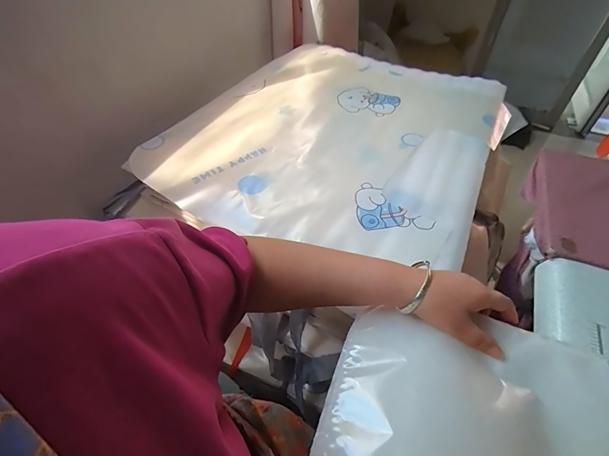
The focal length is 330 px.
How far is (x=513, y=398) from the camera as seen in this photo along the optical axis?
0.330m

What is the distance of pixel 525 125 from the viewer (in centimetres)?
187.8

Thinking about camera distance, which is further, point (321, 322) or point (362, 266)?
point (321, 322)

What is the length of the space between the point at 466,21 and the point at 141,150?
1.969 m

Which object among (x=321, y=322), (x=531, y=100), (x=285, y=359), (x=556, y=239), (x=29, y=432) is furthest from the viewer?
(x=531, y=100)

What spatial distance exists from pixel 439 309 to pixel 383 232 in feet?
0.621

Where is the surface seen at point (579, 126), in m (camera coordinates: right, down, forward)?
(1.710, -0.630, 2.077)

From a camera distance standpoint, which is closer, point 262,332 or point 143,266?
point 143,266

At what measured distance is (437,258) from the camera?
1.615ft

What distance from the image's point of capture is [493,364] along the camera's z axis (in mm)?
352

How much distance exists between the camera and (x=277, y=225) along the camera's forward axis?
0.532m

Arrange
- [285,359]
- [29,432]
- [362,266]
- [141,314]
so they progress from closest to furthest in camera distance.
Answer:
[29,432], [141,314], [362,266], [285,359]

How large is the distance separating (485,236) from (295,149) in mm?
430

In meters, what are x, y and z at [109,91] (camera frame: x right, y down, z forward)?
(-0.456, -0.319, 0.781)

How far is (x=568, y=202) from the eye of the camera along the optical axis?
53.2 cm

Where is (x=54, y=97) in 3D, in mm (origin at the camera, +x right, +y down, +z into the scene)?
(-544, -285, 726)

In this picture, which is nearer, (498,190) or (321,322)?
(321,322)

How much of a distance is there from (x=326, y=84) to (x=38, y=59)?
59.6 centimetres

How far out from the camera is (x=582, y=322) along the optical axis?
404 millimetres

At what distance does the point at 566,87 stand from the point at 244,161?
90.22 inches

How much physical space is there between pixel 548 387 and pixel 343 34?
4.001ft

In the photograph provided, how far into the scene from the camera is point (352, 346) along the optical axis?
0.368m

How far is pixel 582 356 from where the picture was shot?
365mm
